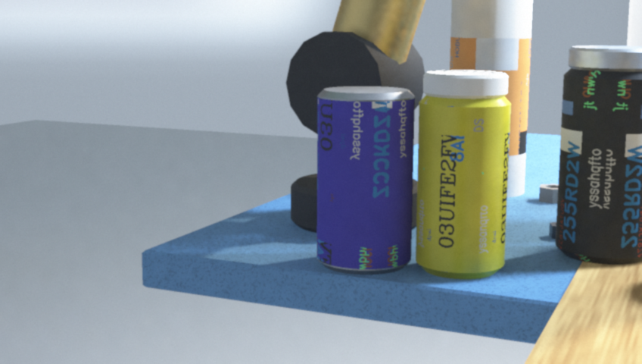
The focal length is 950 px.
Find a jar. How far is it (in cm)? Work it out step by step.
Pixel: (462, 173)
Opposite edges: (460, 278), (465, 71)
Size in the image = √((465 − 460)² + (278 − 71)²) = 207 px
Physical size ≈ 13.6 cm
Distance from the camera = focal length × physical size / size in the image = 950 × 13.6 / 207 = 62.4 cm
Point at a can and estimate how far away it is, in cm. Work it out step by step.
Pixel: (365, 178)
Opposite edges: (317, 180), (412, 180)
Size in the image = 412 − 317 = 95 px
Physical size ≈ 6.4 cm
Distance from the camera = focal length × physical size / size in the image = 950 × 6.4 / 95 = 64.0 cm
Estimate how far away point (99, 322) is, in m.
2.394
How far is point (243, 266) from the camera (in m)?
0.671
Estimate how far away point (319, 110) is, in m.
0.644
